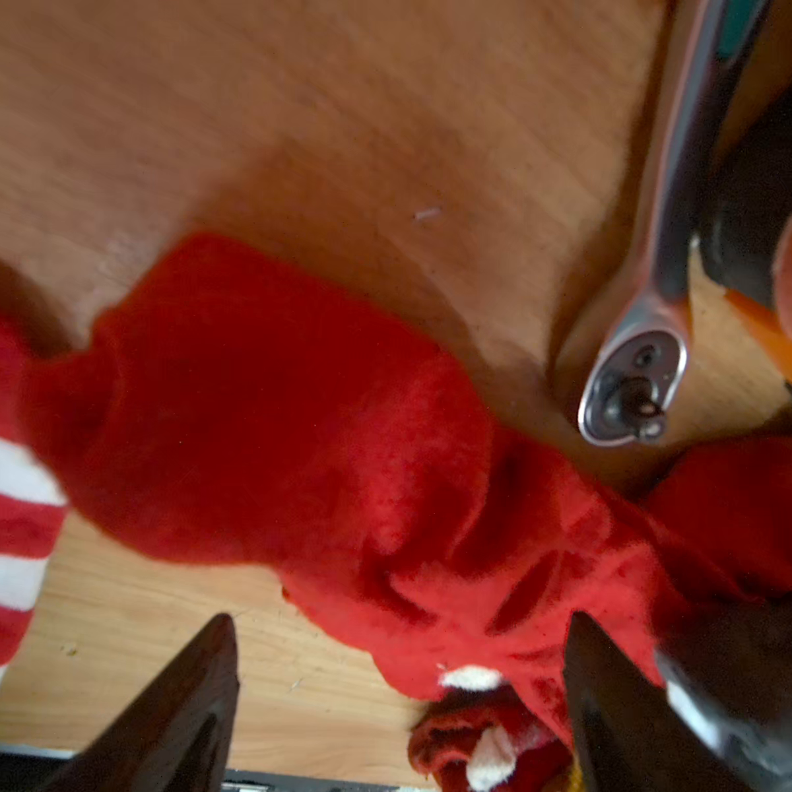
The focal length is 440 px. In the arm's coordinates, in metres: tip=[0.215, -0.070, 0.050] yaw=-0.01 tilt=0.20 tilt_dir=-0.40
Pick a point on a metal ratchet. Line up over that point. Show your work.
Metal ratchet: at (639, 370)
Where the gripper would land: (393, 612)
Error right in the picture ≈ 0.058 m
Error up in the picture ≈ 0.045 m
Picture right, in the arm's axes = (cos(yaw), sin(yaw)) = (cos(-0.01), sin(-0.01)) = (1.000, -0.010)
Picture up, in the arm's axes = (-sin(yaw), cos(yaw)) = (0.010, 1.000)
Move = error right × picture right + error up × picture up = 0.058 × (1.000, -0.010) + 0.045 × (0.010, 1.000) = (0.058, 0.044) m
New position = tip + move = (0.215, -0.070) + (0.058, 0.044) = (0.273, -0.026) m
Distance to move = √(0.058² + 0.044²) = 0.073 m
Lined up already (within 0.02 m)? 0.073 ≥ 0.02, so no
